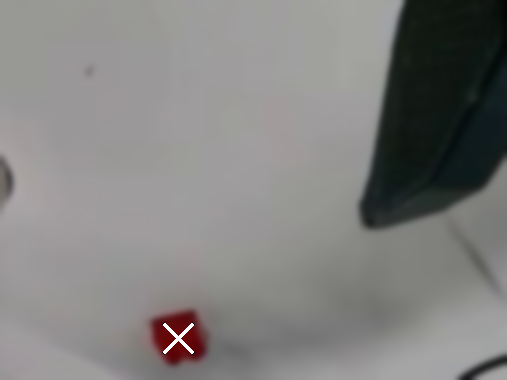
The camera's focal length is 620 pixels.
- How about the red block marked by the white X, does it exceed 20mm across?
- yes
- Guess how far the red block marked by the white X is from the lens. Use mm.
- About 406mm.
